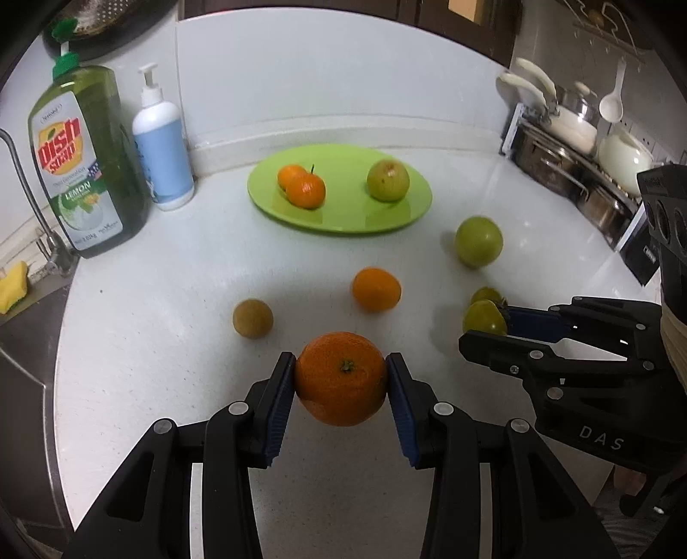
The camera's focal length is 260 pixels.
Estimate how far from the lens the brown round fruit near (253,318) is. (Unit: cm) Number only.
16.2
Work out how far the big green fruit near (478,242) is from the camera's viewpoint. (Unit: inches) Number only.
8.3
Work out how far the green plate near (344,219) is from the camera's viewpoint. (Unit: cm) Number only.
24.9
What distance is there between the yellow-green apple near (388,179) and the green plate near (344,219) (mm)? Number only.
69
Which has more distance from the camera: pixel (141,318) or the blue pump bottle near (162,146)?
blue pump bottle near (162,146)
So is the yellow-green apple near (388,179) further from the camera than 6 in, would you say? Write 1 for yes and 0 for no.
1
